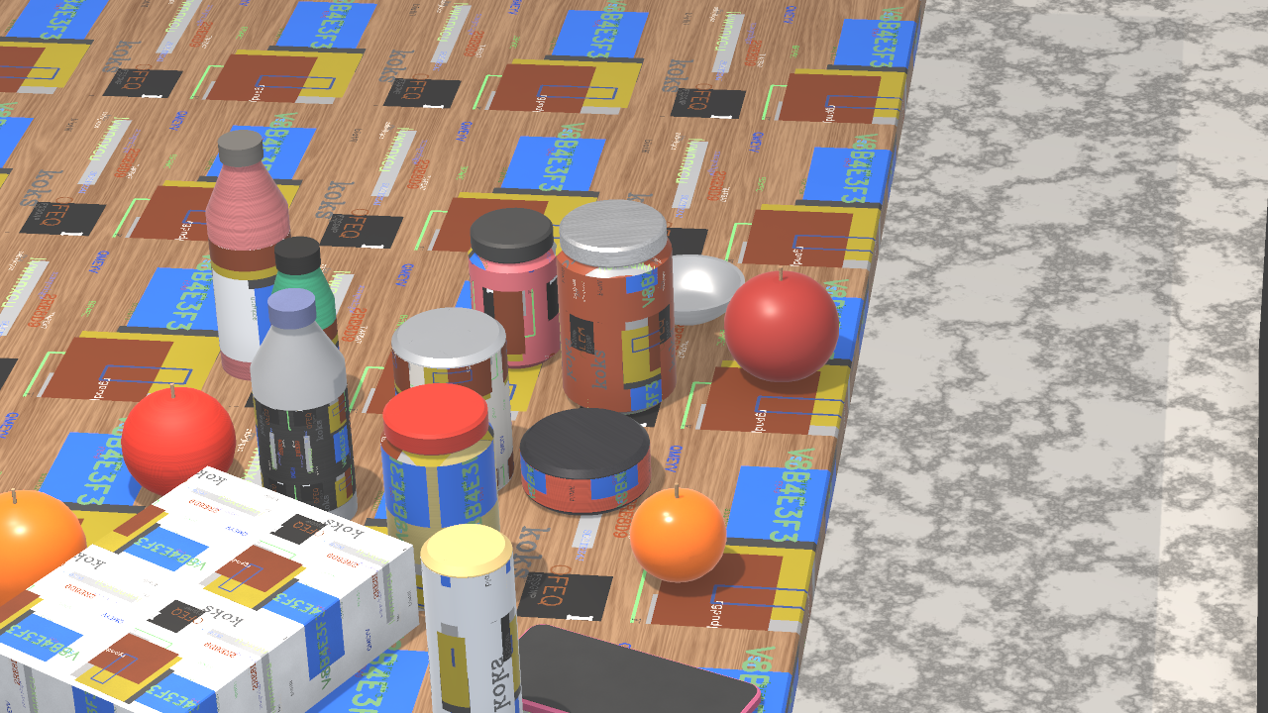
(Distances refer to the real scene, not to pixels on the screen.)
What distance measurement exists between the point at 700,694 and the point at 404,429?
0.241 meters

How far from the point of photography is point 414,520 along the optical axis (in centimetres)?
223.5

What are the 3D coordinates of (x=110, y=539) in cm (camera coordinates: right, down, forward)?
(-32.2, 11.3, 224.8)

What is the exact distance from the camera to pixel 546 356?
2523 millimetres

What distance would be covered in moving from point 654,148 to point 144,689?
0.835 m

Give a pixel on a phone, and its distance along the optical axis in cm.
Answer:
(618,678), 219.2 cm

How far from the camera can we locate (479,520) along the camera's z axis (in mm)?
2243

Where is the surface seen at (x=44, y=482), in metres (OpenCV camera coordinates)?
(-0.391, 0.084, 2.420)

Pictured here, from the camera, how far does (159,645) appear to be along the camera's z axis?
2.147 m

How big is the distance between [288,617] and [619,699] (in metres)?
0.203

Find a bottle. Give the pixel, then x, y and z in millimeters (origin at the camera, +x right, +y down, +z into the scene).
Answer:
[244, 248], at (-264, -73, 2470)

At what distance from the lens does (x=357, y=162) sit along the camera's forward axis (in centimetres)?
280.1

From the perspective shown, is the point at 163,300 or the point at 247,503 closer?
the point at 247,503

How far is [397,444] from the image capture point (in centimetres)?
221.7

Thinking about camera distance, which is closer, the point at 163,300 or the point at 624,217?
the point at 624,217

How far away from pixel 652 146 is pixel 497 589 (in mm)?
785

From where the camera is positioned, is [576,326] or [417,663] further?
[576,326]

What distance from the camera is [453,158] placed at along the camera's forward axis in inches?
110.28

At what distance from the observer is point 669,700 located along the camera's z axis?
2.171 meters
